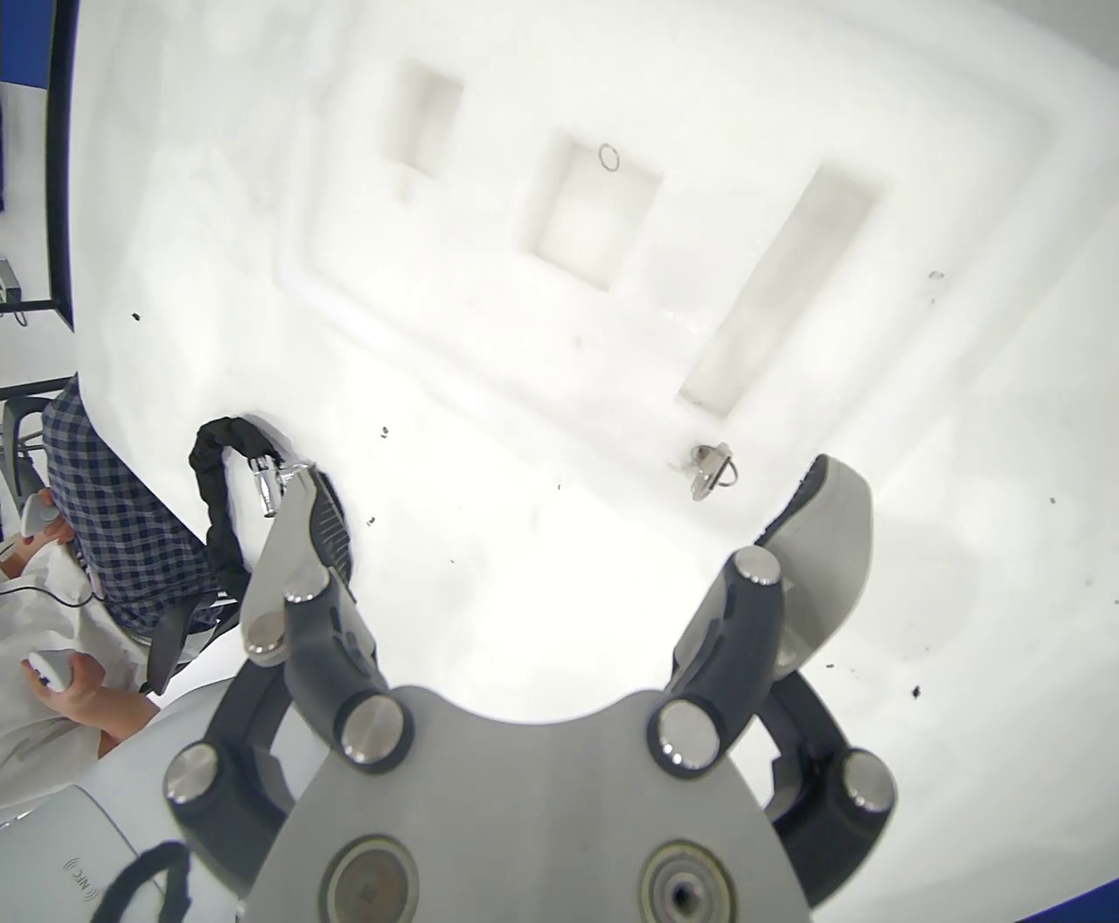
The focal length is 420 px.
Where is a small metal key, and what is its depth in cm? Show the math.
Location: (714, 466)
Endpoints: (709, 445), (715, 489)
Apparent span = √((715 - 709)² + (489 - 445)²) = 44 px
True span ≈ 1.9 cm
Depth = focal length × true span / apparent span = 420 × 1.9 / 44 = 18.1 cm
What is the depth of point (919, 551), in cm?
18.2
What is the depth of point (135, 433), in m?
0.462
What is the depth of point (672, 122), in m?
0.148
